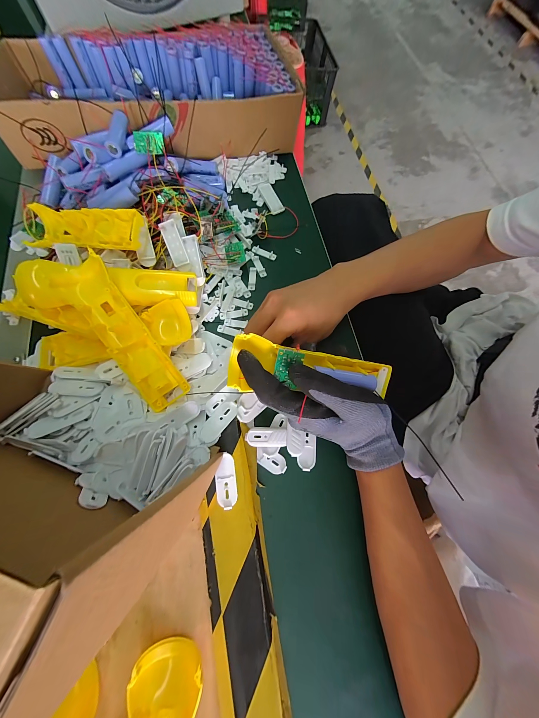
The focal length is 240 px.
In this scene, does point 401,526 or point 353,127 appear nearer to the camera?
point 401,526

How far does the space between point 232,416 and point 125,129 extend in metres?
0.407

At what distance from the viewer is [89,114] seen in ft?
0.989

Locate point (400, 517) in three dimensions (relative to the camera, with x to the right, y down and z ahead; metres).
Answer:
(0.111, 0.134, 0.202)

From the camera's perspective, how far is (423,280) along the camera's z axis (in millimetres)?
316

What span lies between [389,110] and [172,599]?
252.9cm

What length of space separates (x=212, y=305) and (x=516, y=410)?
1.121 ft

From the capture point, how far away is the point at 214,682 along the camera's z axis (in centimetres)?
18.6

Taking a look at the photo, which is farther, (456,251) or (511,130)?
(511,130)

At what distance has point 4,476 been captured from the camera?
7.25 inches

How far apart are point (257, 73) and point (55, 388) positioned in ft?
1.669

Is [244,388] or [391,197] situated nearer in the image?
[244,388]

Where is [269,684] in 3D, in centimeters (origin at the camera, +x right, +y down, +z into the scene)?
(0.0, 26.0, 19.1)

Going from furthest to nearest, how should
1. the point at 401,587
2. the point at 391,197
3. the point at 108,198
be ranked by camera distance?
the point at 391,197
the point at 108,198
the point at 401,587

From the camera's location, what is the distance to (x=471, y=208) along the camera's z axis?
1.416m

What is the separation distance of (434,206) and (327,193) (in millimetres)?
623

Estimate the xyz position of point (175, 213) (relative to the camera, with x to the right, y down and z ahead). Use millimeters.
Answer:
(-115, -178, 292)

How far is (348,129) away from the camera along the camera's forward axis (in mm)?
1576

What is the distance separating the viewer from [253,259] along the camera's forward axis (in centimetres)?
34.1

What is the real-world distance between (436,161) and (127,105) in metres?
1.931

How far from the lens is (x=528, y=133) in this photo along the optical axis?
1543mm

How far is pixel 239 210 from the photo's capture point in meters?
0.370

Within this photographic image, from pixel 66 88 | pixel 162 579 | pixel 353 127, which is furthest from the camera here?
pixel 353 127
